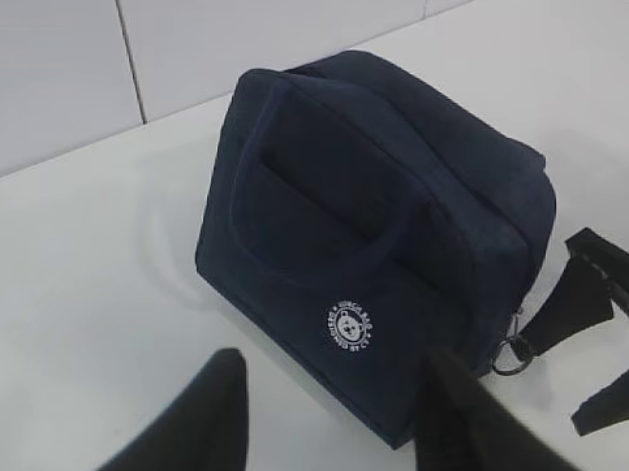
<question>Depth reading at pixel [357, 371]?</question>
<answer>42.7 cm</answer>
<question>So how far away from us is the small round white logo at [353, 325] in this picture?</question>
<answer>41.5 cm</answer>
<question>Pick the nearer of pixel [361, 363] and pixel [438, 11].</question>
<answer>pixel [361, 363]</answer>
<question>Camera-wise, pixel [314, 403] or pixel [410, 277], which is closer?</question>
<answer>pixel [410, 277]</answer>
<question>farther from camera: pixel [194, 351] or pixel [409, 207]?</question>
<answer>pixel [194, 351]</answer>
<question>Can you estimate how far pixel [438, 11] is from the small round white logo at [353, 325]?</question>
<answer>57.6 cm</answer>
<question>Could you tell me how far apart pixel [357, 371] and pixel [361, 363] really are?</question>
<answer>0.8 cm</answer>
